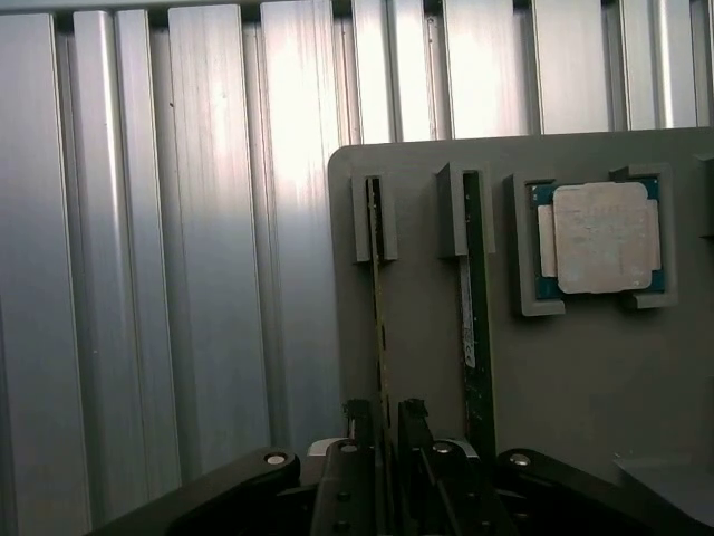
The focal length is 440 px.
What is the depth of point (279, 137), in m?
0.189
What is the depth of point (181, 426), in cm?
18.8
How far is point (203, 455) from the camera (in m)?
0.188
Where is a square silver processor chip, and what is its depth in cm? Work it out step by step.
Location: (604, 226)
Edges: (603, 182), (609, 291)
Apparent size = sqrt((609 - 603)^2 + (291 - 182)^2) = 109 px
True size: about 4.3 cm
Depth = focal length * true size / apparent size = 440 * 4.3 / 109 = 17.4 cm
